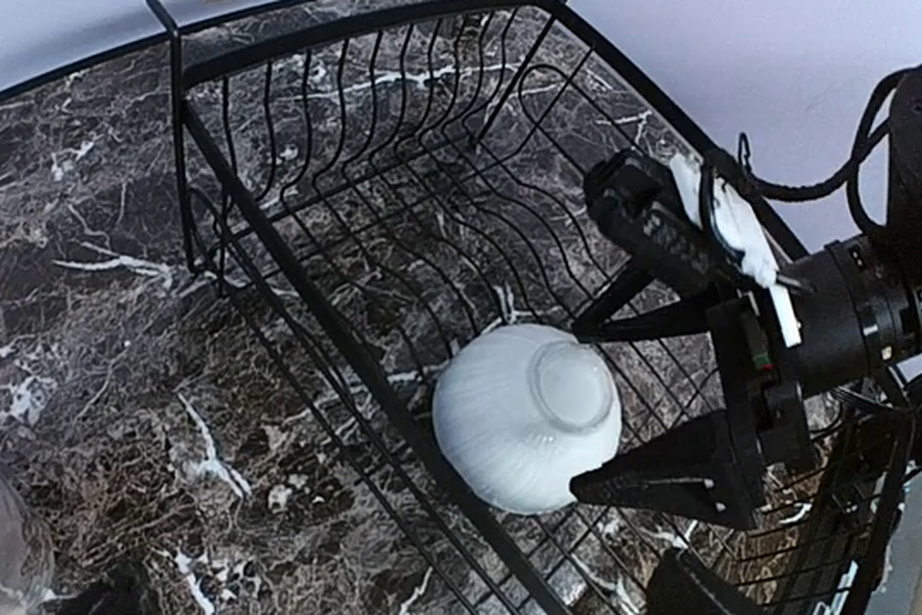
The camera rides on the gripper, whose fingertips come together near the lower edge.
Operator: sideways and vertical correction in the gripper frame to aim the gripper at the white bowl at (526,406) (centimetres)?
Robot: You'd move 6.7 cm to the right and 9.2 cm down.
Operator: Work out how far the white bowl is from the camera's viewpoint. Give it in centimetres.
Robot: Maybe 29.8 cm.
